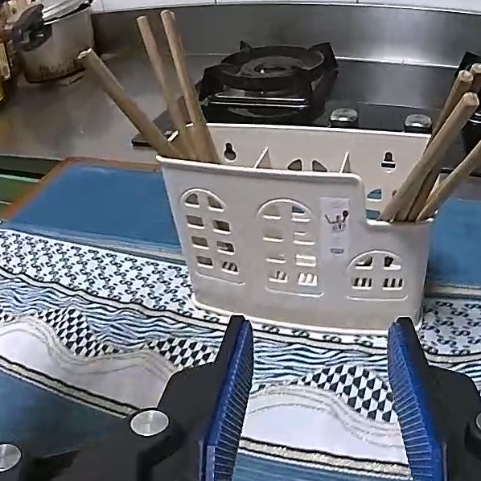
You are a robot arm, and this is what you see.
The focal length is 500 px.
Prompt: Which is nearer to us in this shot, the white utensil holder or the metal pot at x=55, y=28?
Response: the white utensil holder

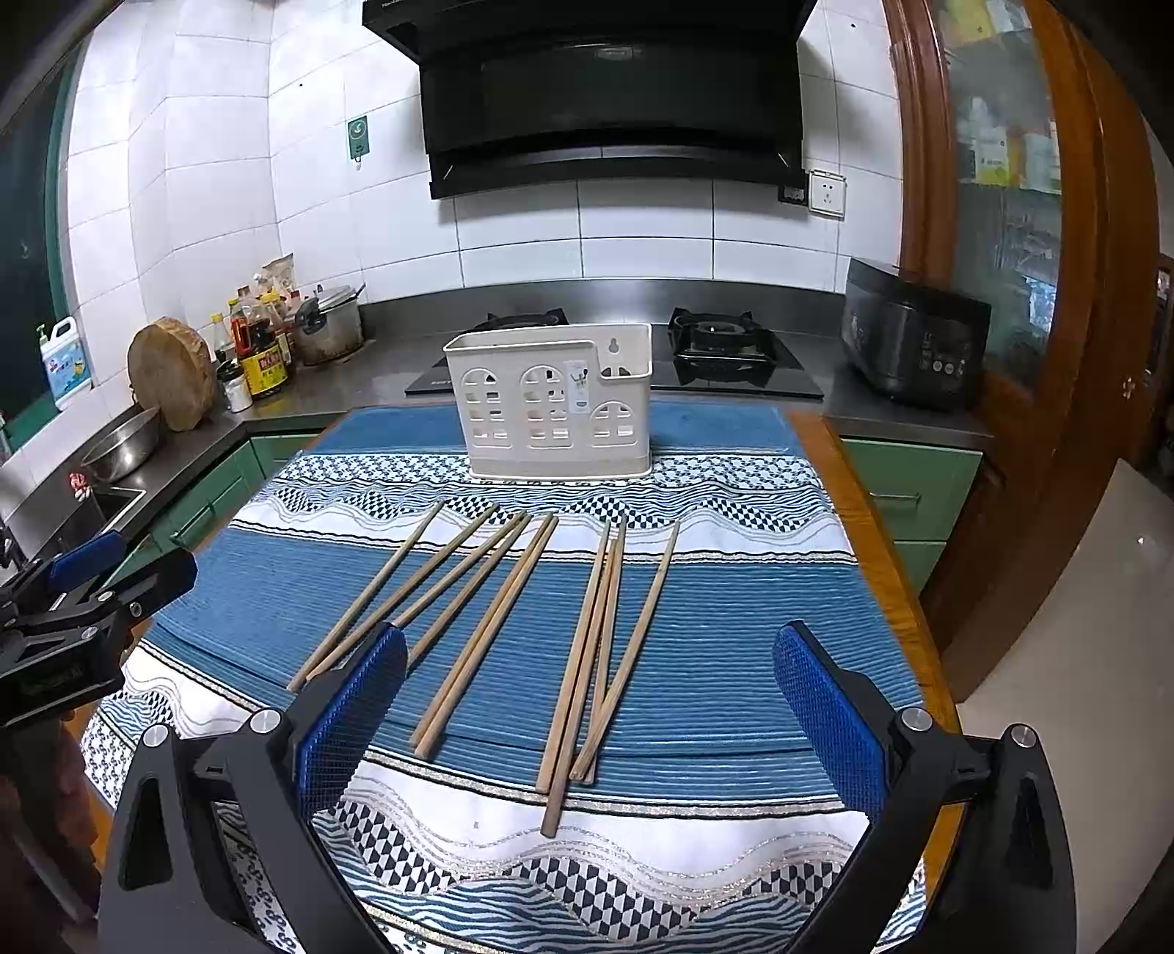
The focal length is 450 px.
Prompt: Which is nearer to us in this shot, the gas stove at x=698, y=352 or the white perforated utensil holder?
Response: the white perforated utensil holder

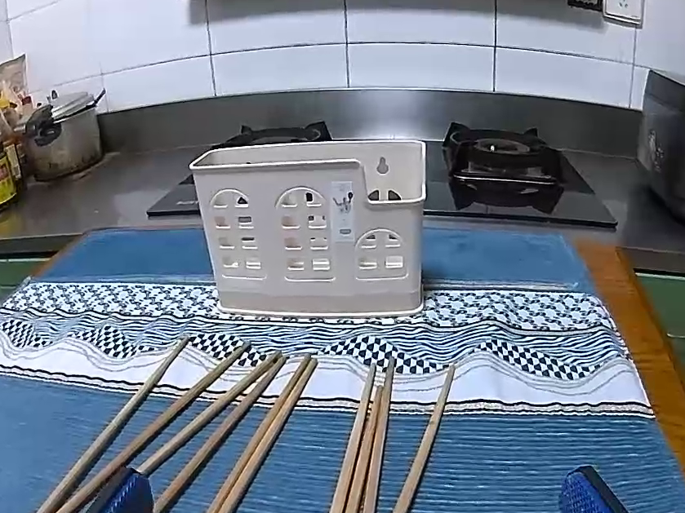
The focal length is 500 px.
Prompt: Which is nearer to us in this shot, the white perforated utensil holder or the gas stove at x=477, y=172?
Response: the white perforated utensil holder

